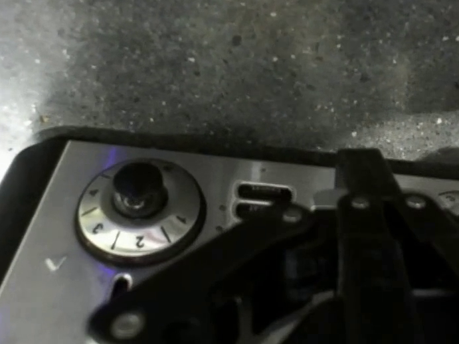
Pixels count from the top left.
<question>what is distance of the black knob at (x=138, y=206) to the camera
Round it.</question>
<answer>Depth: 19 cm.</answer>
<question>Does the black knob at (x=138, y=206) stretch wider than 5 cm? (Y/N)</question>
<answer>N</answer>
